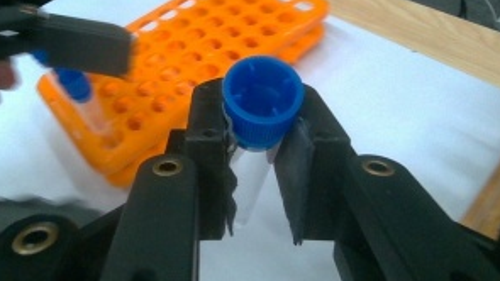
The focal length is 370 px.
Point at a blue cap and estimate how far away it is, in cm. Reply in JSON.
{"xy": [263, 90], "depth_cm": 8.7}
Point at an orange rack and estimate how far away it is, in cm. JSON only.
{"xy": [243, 16], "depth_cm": 33.2}
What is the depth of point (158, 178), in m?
0.065
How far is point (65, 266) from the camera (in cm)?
5.2
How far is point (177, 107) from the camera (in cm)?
27.1
